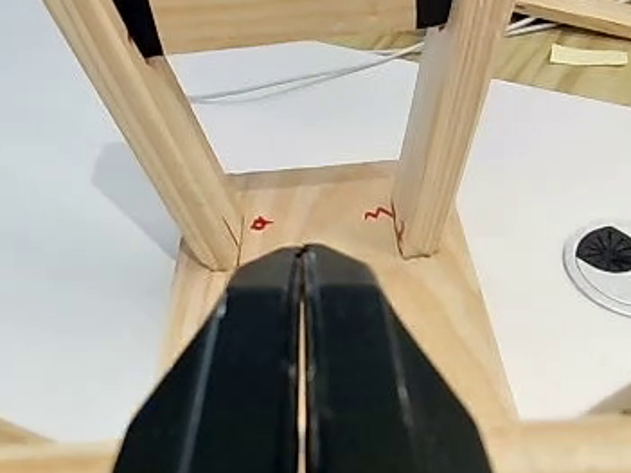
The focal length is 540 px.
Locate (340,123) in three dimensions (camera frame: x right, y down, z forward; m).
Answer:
(0.016, -0.075, 0.358)

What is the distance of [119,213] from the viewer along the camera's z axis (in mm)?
319

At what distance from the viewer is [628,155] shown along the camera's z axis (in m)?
0.312

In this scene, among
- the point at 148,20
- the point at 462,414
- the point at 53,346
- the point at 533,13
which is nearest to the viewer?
the point at 462,414

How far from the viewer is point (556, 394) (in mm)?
226

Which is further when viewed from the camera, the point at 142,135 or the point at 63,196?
the point at 63,196

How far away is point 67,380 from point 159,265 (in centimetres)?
7.1

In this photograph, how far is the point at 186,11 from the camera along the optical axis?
0.185 meters

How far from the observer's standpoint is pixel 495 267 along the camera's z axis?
0.269 m

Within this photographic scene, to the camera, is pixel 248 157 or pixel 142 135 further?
pixel 248 157

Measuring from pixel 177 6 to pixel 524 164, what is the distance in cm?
21.6

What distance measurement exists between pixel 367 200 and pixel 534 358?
4.43 inches

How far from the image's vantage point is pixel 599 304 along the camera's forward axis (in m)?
0.251

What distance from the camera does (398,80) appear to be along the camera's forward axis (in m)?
0.383

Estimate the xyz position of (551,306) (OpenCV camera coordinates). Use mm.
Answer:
(107, 32, 252)

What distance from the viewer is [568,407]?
222 mm

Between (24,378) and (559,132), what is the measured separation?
320 mm

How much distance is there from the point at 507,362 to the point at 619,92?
0.230m

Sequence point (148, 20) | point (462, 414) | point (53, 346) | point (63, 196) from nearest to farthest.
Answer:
point (462, 414) < point (148, 20) < point (53, 346) < point (63, 196)

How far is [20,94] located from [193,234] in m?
0.260

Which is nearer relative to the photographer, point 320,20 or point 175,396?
point 175,396

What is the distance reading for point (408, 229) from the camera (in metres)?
0.259

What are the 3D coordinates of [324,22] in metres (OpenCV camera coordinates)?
(0.003, -0.076, 0.192)
